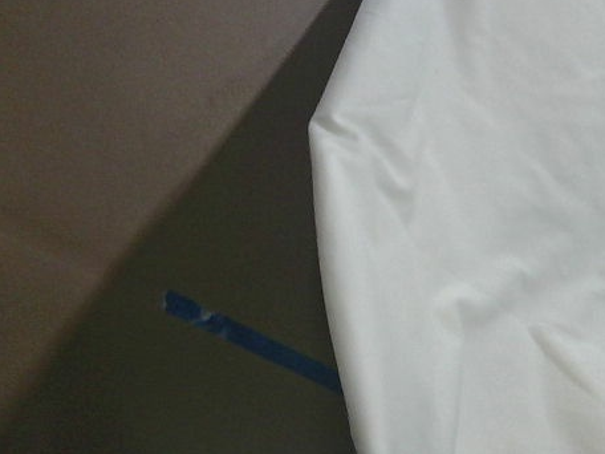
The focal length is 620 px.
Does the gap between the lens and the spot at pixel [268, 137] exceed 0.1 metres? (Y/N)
Y
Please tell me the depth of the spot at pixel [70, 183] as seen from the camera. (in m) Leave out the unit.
0.276
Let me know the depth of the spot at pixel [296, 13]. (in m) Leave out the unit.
0.300
